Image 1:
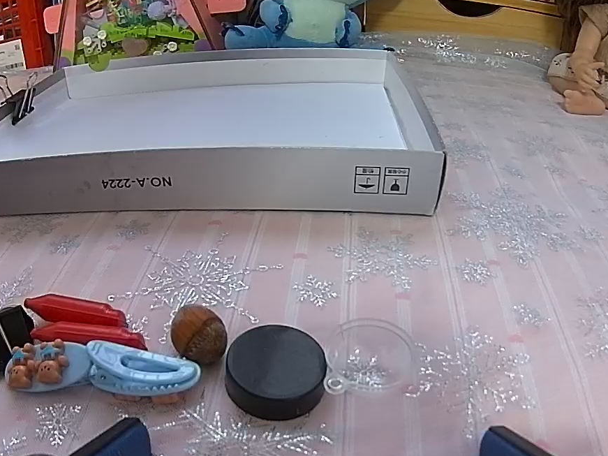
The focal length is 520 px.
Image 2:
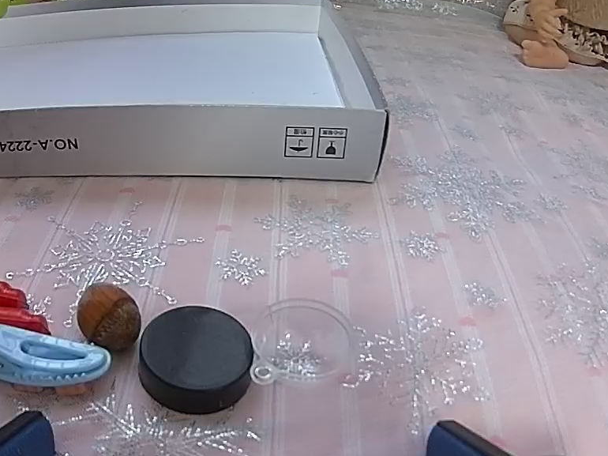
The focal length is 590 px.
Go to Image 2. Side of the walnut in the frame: left.
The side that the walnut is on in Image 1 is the left.
